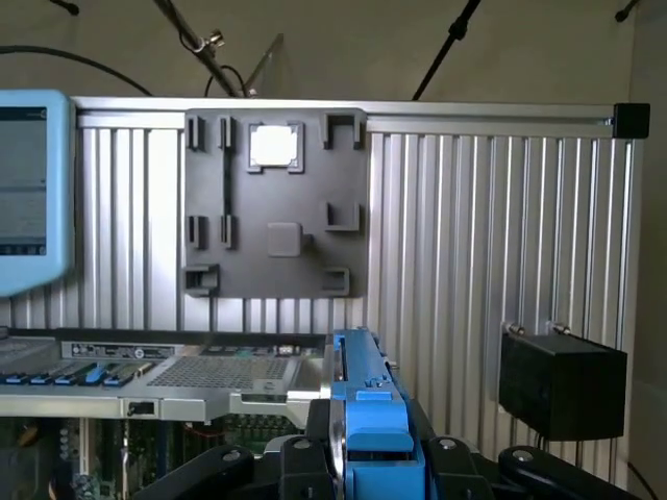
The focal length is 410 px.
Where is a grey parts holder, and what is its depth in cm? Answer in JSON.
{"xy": [276, 177], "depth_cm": 46.8}
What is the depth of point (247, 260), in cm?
47.2
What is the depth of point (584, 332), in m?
0.48
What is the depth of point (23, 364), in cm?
40.3
